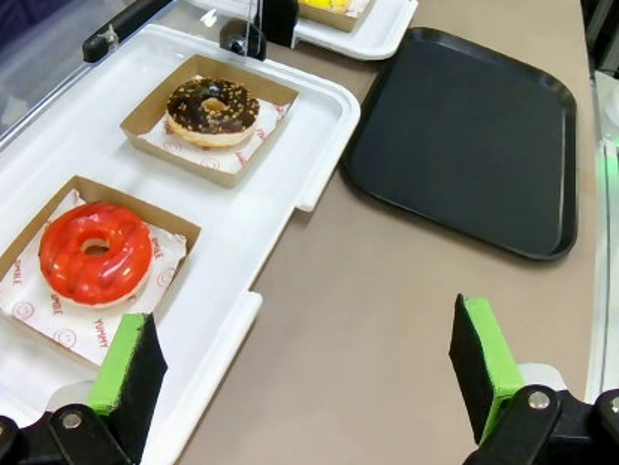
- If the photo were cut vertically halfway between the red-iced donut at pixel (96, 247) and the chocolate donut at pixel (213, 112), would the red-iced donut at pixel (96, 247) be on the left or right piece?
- left
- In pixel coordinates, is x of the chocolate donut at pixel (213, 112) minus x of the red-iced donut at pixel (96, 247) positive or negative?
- positive
